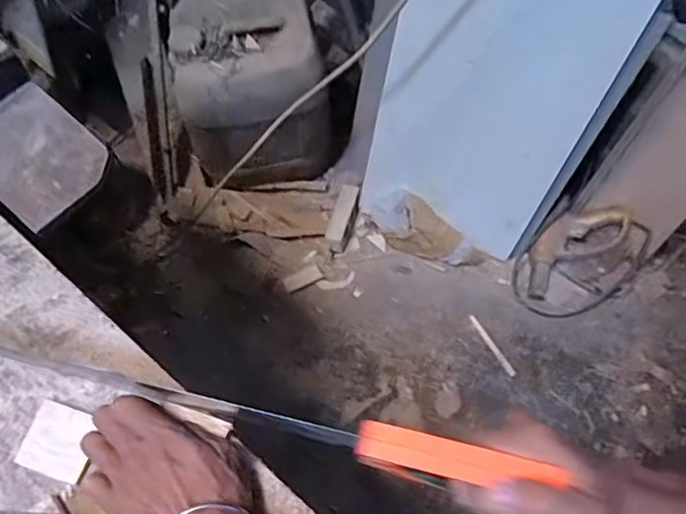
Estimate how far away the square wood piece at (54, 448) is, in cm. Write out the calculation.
Edges: (71, 407), (45, 476)
Real size ≈ 5.7 cm
Apparent size = √((71 - 45)² + (476 - 407)²) = 74 px
Focal length ≈ 540 px
Depth = focal length × real size / apparent size = 540 × 5.7 / 74 = 41.6 cm
